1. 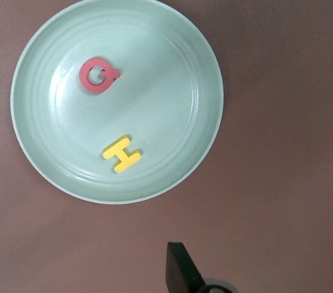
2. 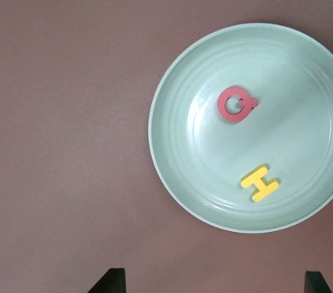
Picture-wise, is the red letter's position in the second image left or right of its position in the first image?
Right
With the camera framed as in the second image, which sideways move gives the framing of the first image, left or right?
Right
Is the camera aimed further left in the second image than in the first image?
Yes
